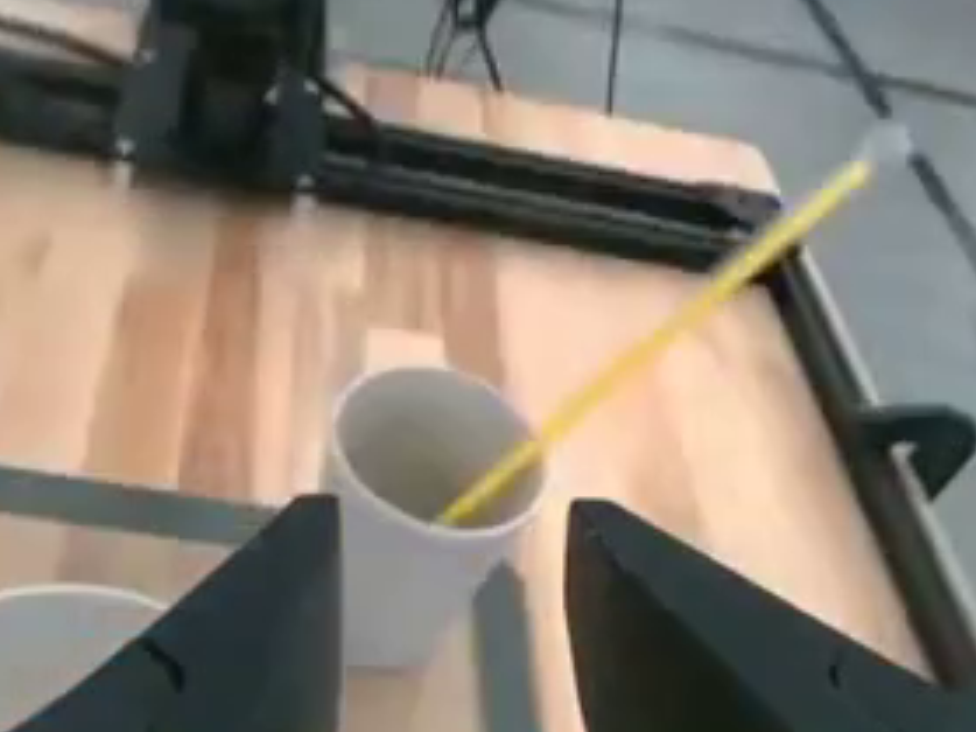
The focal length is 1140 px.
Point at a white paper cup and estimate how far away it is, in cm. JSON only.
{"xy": [428, 425], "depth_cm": 44.6}
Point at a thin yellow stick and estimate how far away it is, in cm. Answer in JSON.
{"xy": [474, 499], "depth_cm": 43.4}
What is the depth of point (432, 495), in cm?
45.9
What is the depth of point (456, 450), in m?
0.448
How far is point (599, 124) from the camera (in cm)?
82.7
